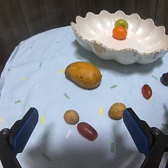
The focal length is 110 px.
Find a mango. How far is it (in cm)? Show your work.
Location: (83, 74)
Opposite edges: (77, 84), (91, 63)
Size in pixels = √((91 - 77)² + (84 - 63)²) = 25 px
True size ≈ 4.7 cm
Distance = focal length × true size / size in pixels = 110 × 4.7 / 25 = 20.7 cm
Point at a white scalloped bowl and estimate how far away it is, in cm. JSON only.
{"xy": [117, 53], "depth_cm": 18.3}
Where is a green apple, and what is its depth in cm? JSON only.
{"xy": [121, 23], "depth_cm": 30.8}
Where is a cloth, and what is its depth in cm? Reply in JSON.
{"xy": [38, 71], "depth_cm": 24.7}
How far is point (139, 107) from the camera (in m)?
0.162
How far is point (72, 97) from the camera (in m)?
0.193
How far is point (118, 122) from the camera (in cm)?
15.1
